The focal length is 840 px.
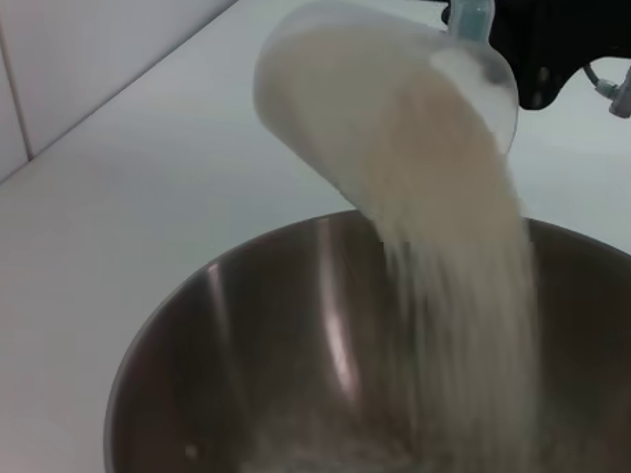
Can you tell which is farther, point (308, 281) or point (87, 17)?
point (87, 17)

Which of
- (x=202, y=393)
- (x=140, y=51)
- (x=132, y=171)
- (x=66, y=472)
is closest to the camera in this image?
(x=202, y=393)

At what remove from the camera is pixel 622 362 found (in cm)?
34.8

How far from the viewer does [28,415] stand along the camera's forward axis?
0.405m

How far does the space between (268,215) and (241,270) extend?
0.194m

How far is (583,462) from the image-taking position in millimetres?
357

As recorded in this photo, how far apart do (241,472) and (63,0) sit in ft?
1.339

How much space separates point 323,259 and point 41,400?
0.519ft

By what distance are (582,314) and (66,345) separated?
260mm

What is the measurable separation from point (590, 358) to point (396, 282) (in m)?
0.089

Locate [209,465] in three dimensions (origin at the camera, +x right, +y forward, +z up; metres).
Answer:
(-0.041, 0.333, -0.090)

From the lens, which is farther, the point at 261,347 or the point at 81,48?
the point at 81,48

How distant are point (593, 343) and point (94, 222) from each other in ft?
1.057

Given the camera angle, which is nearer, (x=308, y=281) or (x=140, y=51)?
(x=308, y=281)

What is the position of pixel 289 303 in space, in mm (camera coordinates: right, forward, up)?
(-11, 368, -29)

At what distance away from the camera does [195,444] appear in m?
0.327

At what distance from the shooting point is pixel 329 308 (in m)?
0.377

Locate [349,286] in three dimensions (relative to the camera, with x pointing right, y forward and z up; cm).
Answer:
(1.6, 37.8, -2.3)

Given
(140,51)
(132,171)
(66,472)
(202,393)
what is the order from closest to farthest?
(202,393)
(66,472)
(132,171)
(140,51)

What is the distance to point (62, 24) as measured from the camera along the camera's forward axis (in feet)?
2.023

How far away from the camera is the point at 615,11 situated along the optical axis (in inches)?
13.36

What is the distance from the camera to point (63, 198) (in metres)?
0.564

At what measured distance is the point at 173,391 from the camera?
0.318 m
